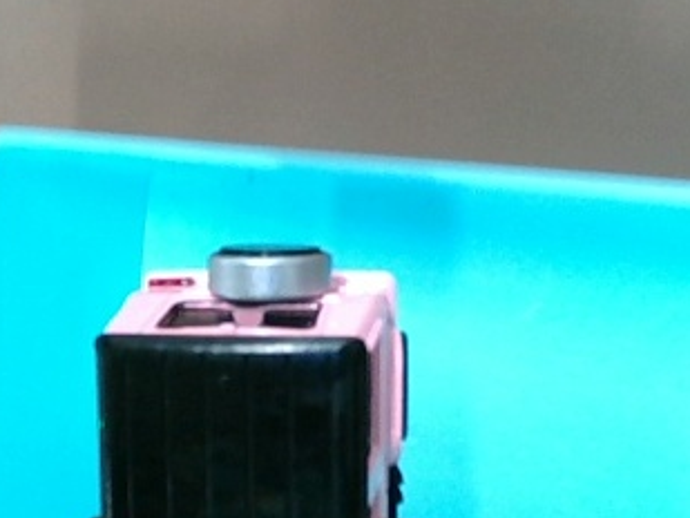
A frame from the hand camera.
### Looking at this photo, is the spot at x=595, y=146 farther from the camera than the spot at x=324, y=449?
yes

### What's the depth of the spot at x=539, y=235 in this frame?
13.6 in

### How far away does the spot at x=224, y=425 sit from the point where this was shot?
5.4 in

